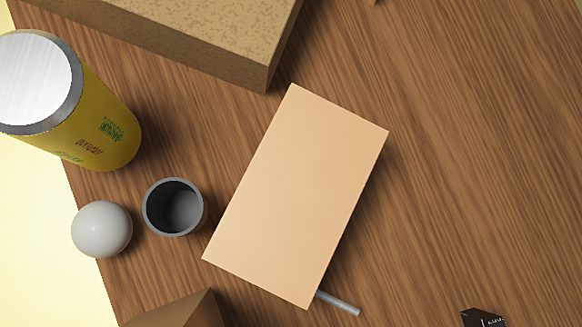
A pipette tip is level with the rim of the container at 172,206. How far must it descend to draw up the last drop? about 52 millimeters
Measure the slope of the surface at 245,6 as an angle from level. about 0 degrees
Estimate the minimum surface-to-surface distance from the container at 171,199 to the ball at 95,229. about 16 millimeters
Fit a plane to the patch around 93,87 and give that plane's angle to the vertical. about 0 degrees
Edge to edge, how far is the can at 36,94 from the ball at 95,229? about 22 millimeters
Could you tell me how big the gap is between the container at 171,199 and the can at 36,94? about 35 millimeters
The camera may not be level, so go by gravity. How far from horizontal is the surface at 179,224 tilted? about 0 degrees
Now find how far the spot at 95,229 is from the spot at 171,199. about 60 millimeters
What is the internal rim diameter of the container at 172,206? about 33 millimeters
